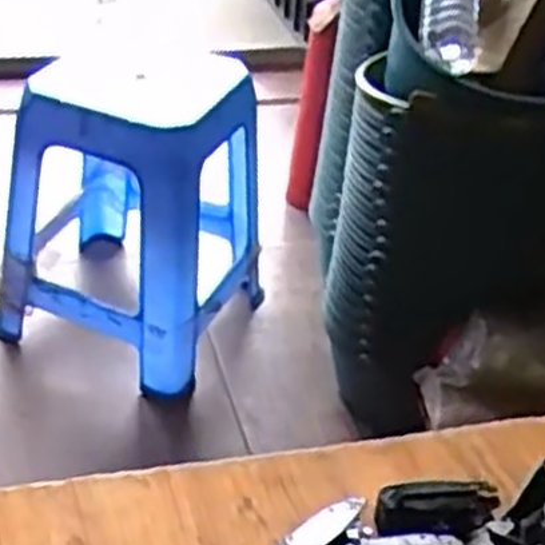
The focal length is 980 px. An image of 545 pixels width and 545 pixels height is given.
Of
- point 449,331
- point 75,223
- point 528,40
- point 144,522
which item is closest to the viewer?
point 144,522

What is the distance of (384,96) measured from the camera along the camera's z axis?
1.308m

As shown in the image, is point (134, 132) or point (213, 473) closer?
point (213, 473)

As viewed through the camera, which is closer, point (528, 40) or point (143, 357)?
point (528, 40)

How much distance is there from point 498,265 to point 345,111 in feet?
1.066

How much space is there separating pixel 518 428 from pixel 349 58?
1.202 metres

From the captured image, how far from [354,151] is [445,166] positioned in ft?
0.637

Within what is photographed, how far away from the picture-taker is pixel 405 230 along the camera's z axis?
1.330 metres

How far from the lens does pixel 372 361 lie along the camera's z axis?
1.431 metres

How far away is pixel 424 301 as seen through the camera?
1.399 m

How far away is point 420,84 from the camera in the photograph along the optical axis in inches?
50.45

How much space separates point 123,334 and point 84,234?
1.121ft

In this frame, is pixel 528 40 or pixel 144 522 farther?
pixel 528 40

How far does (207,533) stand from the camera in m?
0.389

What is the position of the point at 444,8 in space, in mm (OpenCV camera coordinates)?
(204, -318, 1260)

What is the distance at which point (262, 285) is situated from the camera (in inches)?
74.36

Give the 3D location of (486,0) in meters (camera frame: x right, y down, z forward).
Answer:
(0.267, -0.342, 1.324)

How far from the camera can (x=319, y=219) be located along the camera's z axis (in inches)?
70.57

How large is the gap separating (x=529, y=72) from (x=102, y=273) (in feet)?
2.845

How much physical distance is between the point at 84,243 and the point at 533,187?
0.866 meters

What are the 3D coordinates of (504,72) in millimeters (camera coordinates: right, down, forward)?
(279, -241, 1269)

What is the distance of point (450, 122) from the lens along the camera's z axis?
4.184 ft

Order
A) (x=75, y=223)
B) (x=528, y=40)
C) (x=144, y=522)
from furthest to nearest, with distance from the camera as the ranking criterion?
(x=75, y=223) > (x=528, y=40) > (x=144, y=522)
